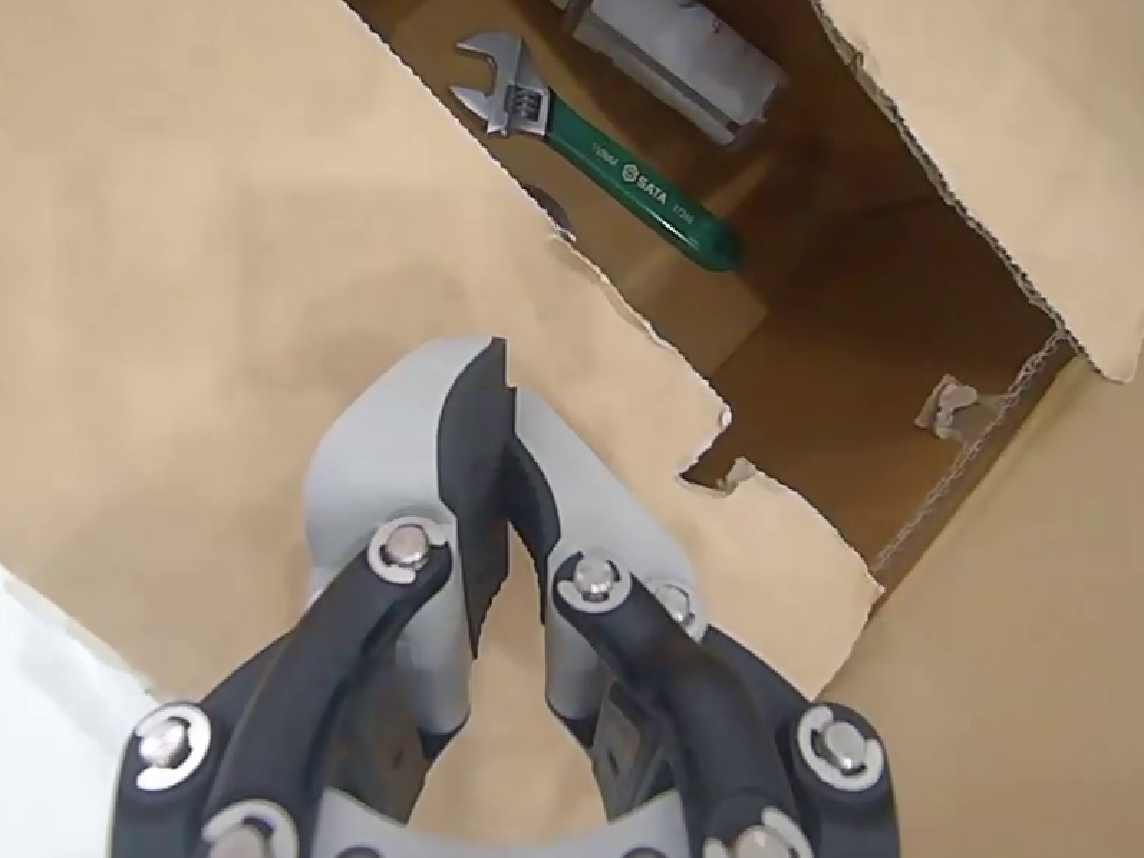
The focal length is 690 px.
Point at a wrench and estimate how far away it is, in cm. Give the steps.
Position in the image: (517, 105)
Endpoints: (458, 44), (707, 269)
Apparent size = √((707 − 458)² + (269 − 44)²) = 336 px
Real size ≈ 14.9 cm
Depth = focal length × real size / apparent size = 690 × 14.9 / 336 = 30.6 cm
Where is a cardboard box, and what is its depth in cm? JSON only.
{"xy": [78, 200], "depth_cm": 12.3}
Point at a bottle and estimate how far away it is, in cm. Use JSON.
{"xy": [626, 10], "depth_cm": 27.0}
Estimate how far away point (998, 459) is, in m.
0.173
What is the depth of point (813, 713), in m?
0.075
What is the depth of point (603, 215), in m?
0.310
